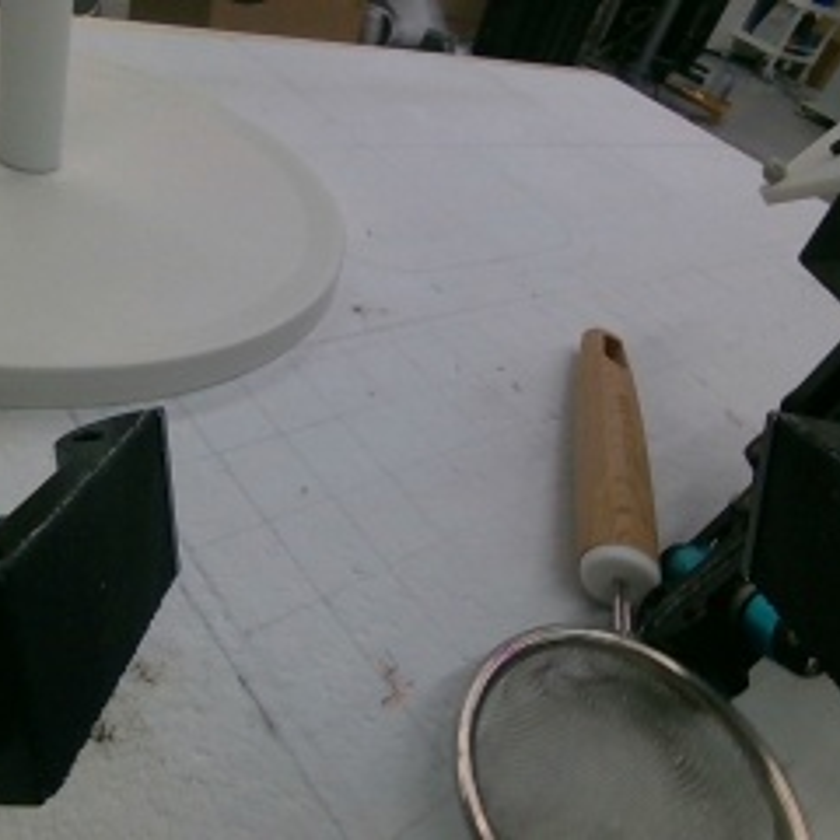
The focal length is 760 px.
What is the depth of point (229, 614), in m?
0.16
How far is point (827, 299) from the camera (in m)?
0.42
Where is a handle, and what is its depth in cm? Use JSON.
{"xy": [614, 467], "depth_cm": 20.8}
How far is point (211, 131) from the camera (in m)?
0.30
